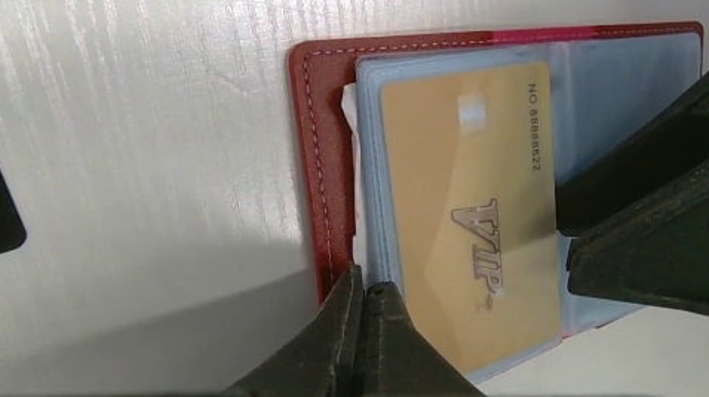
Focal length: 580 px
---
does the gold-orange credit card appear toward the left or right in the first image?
Right

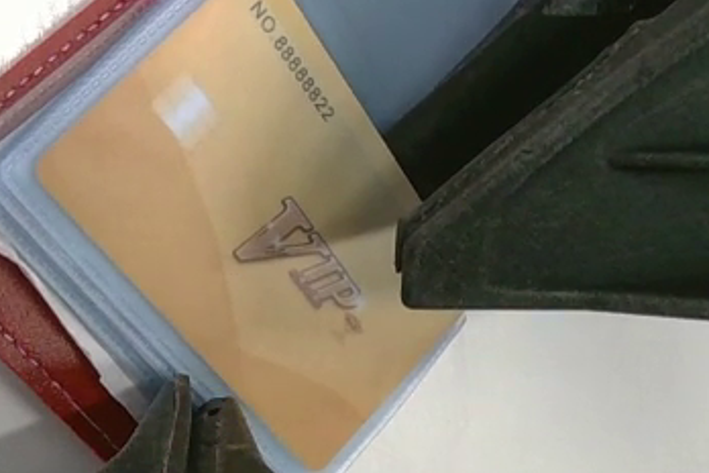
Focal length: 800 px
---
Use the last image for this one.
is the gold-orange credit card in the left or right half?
Left

